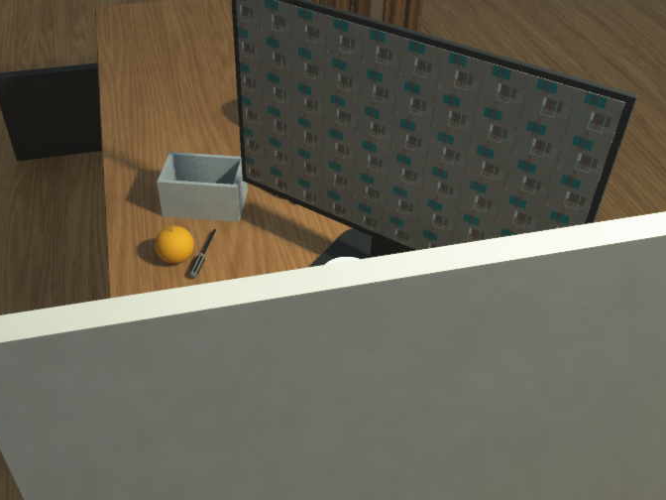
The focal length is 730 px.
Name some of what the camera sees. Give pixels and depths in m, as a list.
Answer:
- screwdriver (200,259): 1.170 m
- bin (202,194): 1.231 m
- monitor (414,131): 0.958 m

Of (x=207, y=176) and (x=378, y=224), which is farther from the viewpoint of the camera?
(x=207, y=176)

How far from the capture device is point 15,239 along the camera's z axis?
2267 mm

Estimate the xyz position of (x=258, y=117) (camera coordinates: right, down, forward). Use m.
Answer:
(-0.113, -0.200, 1.103)

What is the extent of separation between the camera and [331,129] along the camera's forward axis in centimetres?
103.5

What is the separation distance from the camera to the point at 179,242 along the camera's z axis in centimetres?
114.6

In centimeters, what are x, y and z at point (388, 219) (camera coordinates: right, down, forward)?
(8.0, -4.4, 107.3)

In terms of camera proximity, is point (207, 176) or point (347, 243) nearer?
point (347, 243)

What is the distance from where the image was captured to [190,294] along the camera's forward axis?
403 millimetres

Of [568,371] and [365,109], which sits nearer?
[568,371]

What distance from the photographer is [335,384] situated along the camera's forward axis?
0.47m

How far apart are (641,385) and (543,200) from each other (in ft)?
1.25

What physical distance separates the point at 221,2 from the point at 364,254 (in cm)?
106.1

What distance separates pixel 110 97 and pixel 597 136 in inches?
42.85

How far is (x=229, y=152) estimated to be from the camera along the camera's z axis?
1422 mm

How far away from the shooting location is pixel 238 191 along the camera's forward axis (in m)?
1.23

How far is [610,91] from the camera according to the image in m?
0.79

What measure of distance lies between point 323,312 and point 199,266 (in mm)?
770
